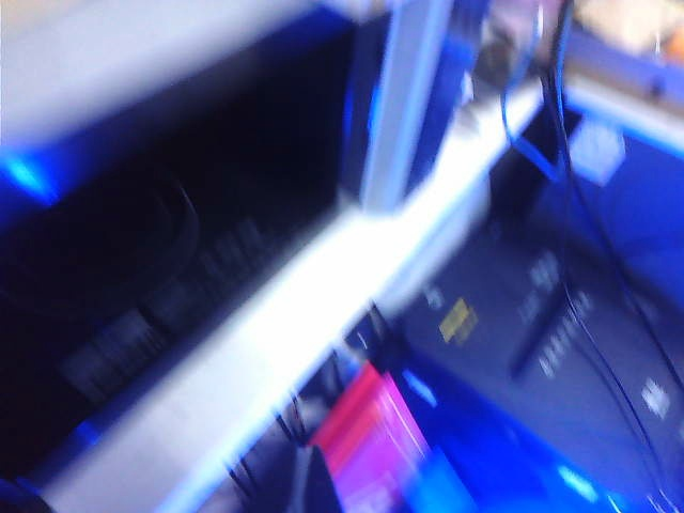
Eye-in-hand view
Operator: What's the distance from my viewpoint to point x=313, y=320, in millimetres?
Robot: ~444 millimetres
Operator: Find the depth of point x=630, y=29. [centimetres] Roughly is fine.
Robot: ~66 centimetres
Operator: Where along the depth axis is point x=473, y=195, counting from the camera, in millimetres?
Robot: ~802 millimetres
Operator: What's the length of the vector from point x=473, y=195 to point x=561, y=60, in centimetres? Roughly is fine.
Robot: ~23 centimetres
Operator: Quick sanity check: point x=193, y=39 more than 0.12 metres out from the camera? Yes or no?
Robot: Yes
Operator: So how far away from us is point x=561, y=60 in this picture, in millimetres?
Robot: ~671 millimetres
